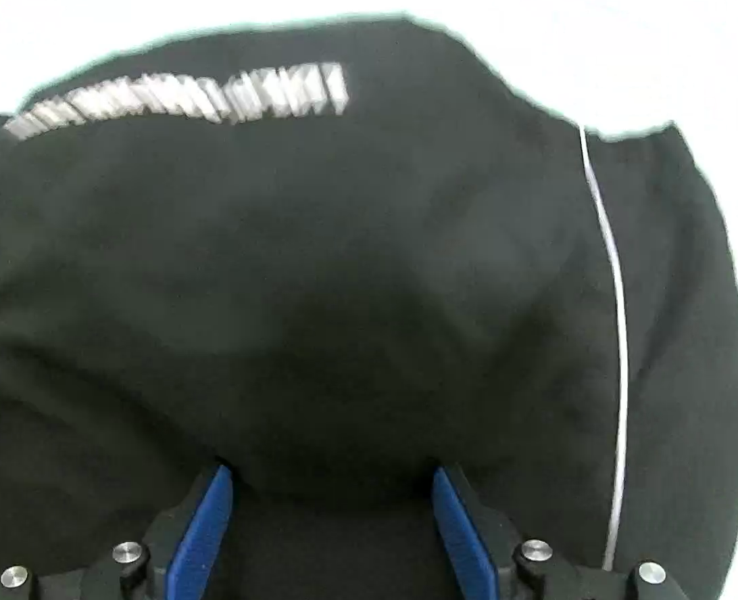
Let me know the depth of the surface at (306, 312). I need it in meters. 0.121
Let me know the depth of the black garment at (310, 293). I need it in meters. 0.122
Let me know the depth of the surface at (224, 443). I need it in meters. 0.114
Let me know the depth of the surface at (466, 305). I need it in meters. 0.132
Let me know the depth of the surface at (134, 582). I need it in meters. 0.057
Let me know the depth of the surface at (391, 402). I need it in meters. 0.123
